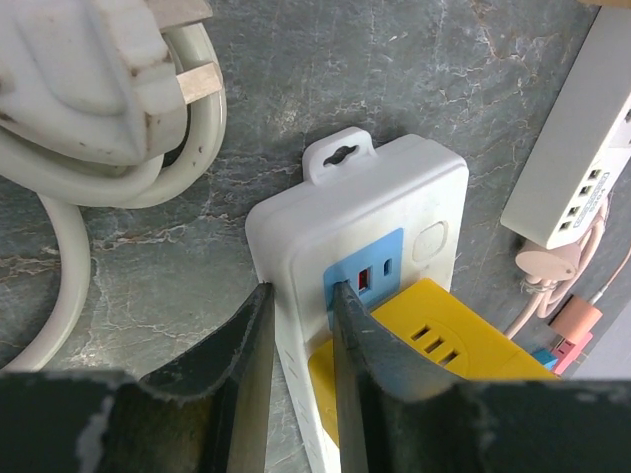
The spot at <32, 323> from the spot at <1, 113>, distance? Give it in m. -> 0.079 metres
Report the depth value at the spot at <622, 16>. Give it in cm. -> 19.7 centimetres
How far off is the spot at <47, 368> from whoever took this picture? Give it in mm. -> 132 millimetres
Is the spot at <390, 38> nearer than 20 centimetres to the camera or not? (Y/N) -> Y
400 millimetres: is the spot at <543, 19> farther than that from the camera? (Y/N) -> N
